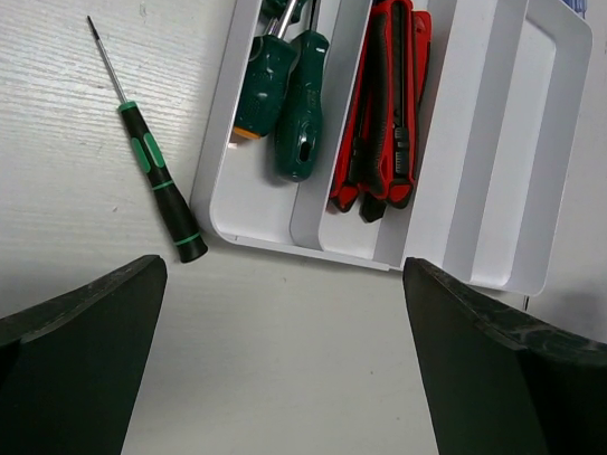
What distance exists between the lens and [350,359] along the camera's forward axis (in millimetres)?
351

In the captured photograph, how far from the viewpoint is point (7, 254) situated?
8.94 inches

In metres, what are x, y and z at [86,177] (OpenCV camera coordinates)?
(-0.122, -0.028, 0.243)

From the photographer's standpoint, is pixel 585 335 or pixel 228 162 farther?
pixel 585 335

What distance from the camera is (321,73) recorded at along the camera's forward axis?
0.284 meters

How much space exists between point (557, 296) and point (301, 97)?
1.292ft

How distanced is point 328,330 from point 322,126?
0.501 ft

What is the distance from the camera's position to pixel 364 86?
0.302 m

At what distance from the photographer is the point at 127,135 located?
251mm

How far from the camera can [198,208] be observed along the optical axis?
0.845 ft

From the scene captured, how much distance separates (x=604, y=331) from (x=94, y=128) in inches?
24.19

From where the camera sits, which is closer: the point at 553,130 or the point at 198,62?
the point at 198,62

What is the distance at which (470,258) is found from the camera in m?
0.370

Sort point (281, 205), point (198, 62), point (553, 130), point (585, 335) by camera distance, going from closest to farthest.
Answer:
1. point (198, 62)
2. point (281, 205)
3. point (553, 130)
4. point (585, 335)

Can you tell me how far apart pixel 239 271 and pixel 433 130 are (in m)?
0.202

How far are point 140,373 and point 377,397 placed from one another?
28.1cm

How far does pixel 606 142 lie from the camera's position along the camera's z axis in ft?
1.695

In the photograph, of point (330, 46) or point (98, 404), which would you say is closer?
point (98, 404)

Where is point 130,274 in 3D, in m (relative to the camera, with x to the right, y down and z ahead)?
(-0.049, 0.013, 0.124)

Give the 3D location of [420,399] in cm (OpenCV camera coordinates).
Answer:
(10.6, 15.5, 39.8)

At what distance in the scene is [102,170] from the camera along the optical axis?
24.6cm

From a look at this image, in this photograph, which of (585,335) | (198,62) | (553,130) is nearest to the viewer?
(198,62)

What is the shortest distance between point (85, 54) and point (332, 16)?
0.167 metres
